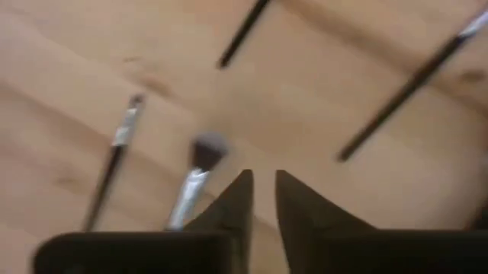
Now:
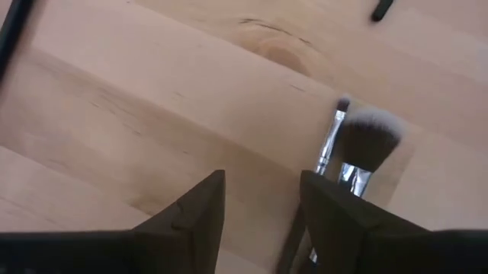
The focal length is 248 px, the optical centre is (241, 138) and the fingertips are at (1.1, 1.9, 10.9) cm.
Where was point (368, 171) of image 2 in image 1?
[208, 170]
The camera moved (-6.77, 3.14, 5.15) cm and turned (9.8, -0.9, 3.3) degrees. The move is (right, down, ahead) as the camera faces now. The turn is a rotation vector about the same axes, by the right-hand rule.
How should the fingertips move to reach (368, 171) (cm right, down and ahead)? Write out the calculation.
Match in image 1: (208, 170)
Lens distortion: small
With the camera's turn undone = (208, 170) rotated by (-9.8, 0.9, -3.3) degrees = (214, 216)
Disparity in x = 214 - 368 = -154 px
Pixels from centre = 214 - 241 = -27 px
Depth = (focal length * move right - pixels from centre * move ahead) / disparity = (248 * (-6.77) - (-27) * 5.15) / (-154) = (-1678.96 - (-139.05)) / (-154) = -1539.91 / (-154) = 10.0 cm
Right of the camera = (x - centre x) * depth / focal length = (368 - 241) * 10.0 / 248 = 5.1 cm
Down from the camera = (y - centre y) * depth / focal length = (171 - 138) * 10.0 / 248 = 1.3 cm
Offset = (right, down, depth) - fingertips = (5.1, 1.3, 10.0) - (1.1, 1.9, 10.9) = (4.0, -0.6, -0.9) cm
Between the fingers? maybe
